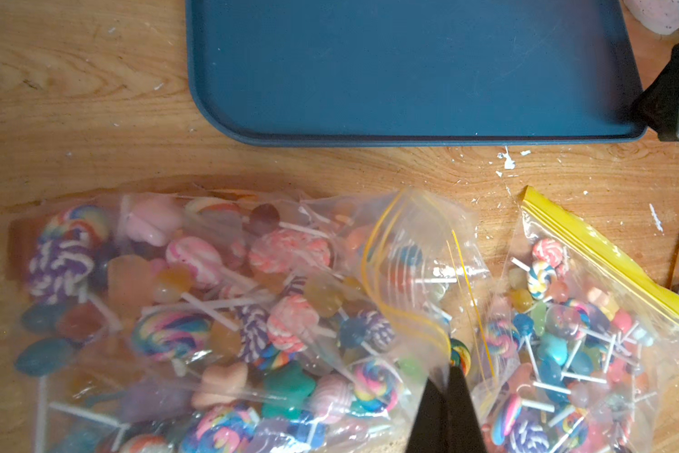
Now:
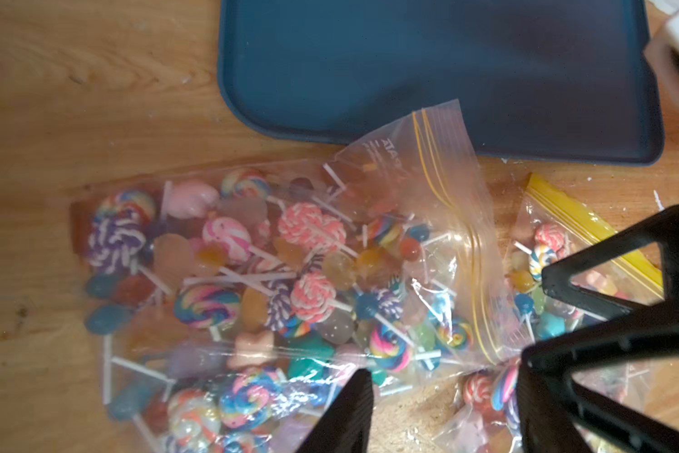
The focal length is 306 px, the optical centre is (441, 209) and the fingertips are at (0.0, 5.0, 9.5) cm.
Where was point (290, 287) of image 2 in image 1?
[267, 312]
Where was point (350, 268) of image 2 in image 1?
[335, 291]
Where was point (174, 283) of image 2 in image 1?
[129, 312]
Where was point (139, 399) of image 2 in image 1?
[81, 451]
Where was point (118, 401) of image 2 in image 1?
out of view
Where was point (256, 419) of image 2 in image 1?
out of view
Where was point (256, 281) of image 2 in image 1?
[228, 307]
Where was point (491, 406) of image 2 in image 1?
[491, 440]
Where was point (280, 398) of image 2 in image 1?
[253, 442]
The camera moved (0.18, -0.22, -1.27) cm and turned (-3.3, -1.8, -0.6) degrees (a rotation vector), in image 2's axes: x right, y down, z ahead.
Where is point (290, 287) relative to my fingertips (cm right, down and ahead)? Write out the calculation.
Same point in image 1: (267, 312)
Lens distortion: small
Corrected for the turn = (267, 312) rotated by (3.3, 1.8, 0.6) degrees = (281, 289)
Parallax in x = 281 − 290 = -9 px, too small to triangulate
Depth ≈ 17.1 cm
Right of the camera ≈ -8.4 cm
Down from the camera ≈ 4.1 cm
From the fingertips = (right, down, depth) − fingertips = (-8.4, 4.1, 17.1) − (0.0, 5.0, 9.5) = (-8.4, -0.9, 7.6) cm
Between the fingers? no
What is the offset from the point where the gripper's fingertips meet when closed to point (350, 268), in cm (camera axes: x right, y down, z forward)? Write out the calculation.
Same point in image 1: (335, 291)
Lens distortion: small
Corrected for the turn = (335, 291) rotated by (3.3, 1.8, 0.6) degrees = (346, 271)
Parallax in x = 346 − 350 = -4 px, too small to triangulate
Depth ≈ 18.2 cm
Right of the camera ≈ -5.4 cm
Down from the camera ≈ 3.3 cm
From the fingertips = (right, down, depth) − fingertips = (-5.4, 3.3, 18.2) − (0.0, 5.0, 9.5) = (-5.4, -1.7, 8.7) cm
Between the fingers? no
